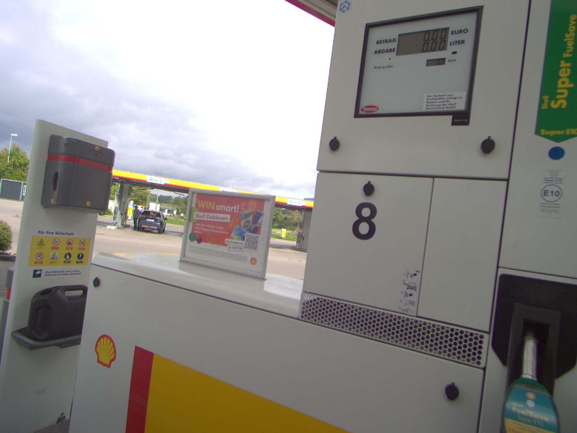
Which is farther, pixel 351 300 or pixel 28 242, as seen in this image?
pixel 28 242

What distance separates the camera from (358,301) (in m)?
9.35

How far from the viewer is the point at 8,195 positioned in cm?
4265

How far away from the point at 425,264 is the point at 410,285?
18.0 metres

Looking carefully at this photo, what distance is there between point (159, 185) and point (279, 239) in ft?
64.3

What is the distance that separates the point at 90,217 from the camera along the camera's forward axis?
2.15 m

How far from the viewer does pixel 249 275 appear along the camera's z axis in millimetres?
12328

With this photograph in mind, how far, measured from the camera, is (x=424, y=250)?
27834 mm

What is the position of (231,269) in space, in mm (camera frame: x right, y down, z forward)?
(-2138, 1903, 13203)

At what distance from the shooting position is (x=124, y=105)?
1.99 m

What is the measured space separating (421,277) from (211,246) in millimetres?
12258

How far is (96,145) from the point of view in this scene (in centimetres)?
216

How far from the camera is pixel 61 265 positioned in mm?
8000

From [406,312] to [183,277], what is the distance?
5565mm

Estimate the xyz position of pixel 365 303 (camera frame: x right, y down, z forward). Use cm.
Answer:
(199, 217, 927)

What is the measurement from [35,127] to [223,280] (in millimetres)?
7495

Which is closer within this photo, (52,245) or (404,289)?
(404,289)

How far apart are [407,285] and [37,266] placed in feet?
32.1

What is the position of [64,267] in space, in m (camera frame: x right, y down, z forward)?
(-5.07, 1.12, 7.78)

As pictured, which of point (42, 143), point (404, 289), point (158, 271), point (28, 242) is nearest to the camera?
point (42, 143)

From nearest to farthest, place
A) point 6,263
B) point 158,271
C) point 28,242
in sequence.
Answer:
point 6,263
point 158,271
point 28,242

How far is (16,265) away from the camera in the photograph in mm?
7293

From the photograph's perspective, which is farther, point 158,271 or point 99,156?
point 158,271
